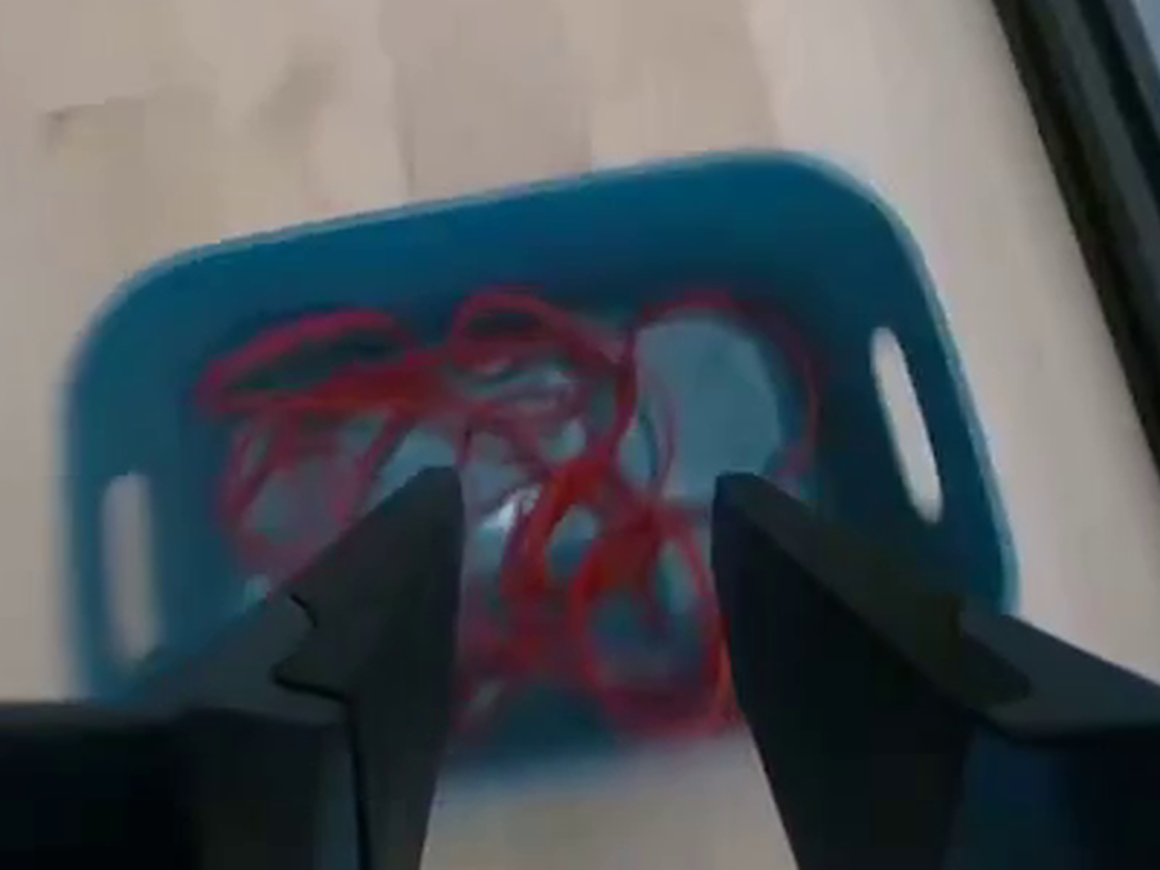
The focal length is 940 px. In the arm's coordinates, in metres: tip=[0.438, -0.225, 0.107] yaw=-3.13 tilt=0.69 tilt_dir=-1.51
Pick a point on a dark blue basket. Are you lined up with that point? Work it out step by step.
Dark blue basket: at (761, 227)
Where the gripper would land if lowered straight down: (570, 592)
Gap right in the image ≈ 0.040 m
Gap up in the image ≈ 0.068 m
Image right, in the arm's axes = (cos(yaw), sin(yaw)) = (cos(-3.13), sin(-3.13)) = (-1.000, -0.012)
Image up, in the arm's axes = (-sin(yaw), cos(yaw)) = (0.012, -1.000)
Move = gap right × image right + gap up × image up = 0.040 × (-1.000, -0.012) + 0.068 × (0.012, -1.000) = (-0.039, -0.068) m
New position = tip + move = (0.438, -0.225) + (-0.039, -0.068) = (0.399, -0.293) m
Length of the move = √((-0.039)² + (-0.068)²) = 0.078 m
Lined up (within 0.02 m)? 0.078 ≥ 0.02, so no
